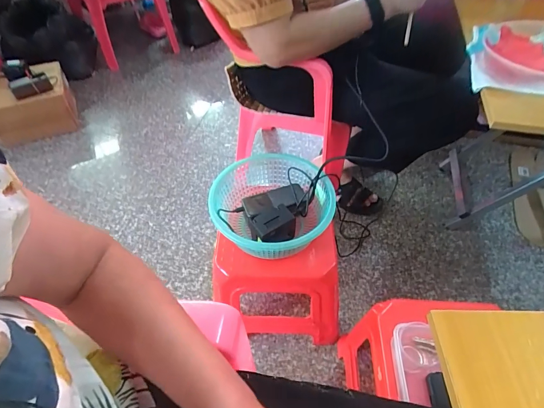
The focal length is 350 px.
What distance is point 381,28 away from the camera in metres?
0.689

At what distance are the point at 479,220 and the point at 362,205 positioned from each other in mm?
365

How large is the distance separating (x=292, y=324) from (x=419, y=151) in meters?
0.560

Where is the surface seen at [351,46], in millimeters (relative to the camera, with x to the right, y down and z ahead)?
(162, -321, 706)

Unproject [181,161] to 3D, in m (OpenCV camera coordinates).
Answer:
(-0.341, -0.160, 1.306)

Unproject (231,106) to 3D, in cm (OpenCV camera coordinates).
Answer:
(-18.4, -44.5, 158.7)

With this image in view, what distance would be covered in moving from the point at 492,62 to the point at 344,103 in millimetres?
299

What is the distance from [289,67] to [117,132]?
1.003 meters

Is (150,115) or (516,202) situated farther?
(150,115)

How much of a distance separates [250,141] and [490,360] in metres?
0.824

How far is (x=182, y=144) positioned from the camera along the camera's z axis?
1.383 meters

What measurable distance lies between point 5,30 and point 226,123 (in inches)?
45.06

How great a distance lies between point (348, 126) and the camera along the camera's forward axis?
0.894 meters

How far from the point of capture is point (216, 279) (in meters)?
0.691

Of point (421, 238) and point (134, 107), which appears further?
point (134, 107)

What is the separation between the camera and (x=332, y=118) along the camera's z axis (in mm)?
882

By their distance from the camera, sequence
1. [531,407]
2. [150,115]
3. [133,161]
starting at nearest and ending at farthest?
[531,407] → [133,161] → [150,115]

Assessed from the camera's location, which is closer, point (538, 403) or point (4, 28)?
point (538, 403)

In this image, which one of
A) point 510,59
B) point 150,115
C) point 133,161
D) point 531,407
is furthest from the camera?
point 150,115

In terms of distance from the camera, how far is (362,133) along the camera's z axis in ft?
3.081

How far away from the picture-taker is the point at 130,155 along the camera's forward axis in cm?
136.7

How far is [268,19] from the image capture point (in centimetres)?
65.4

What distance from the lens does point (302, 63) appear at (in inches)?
29.54
